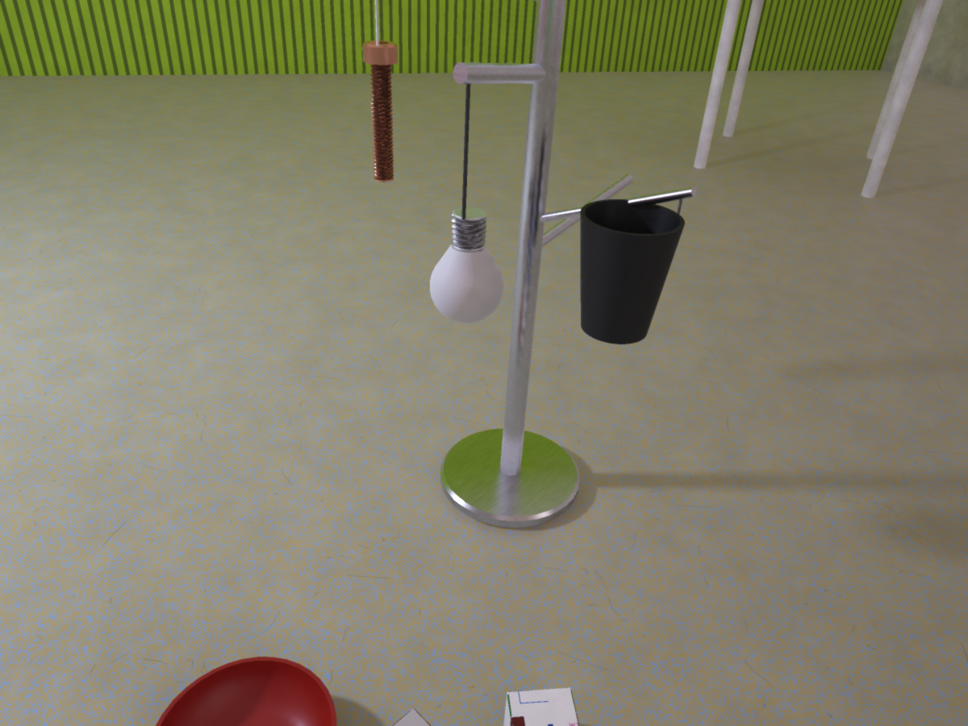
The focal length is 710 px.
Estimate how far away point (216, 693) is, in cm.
48.8
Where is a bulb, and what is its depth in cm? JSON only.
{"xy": [467, 272], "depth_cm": 51.7}
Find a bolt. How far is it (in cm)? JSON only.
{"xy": [381, 105], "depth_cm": 64.3}
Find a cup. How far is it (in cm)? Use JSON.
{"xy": [624, 266], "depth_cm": 46.2}
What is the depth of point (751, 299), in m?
1.11
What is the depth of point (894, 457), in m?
0.78
